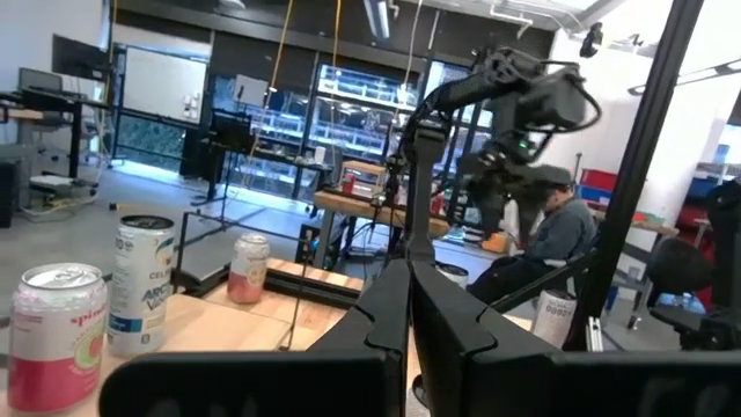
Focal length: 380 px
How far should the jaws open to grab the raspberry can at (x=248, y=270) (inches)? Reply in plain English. Around 2.6 inches across.
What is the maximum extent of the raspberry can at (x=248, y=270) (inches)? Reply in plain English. I'd say 5.2 inches.
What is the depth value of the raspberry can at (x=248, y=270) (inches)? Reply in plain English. Close to 27.0 inches.
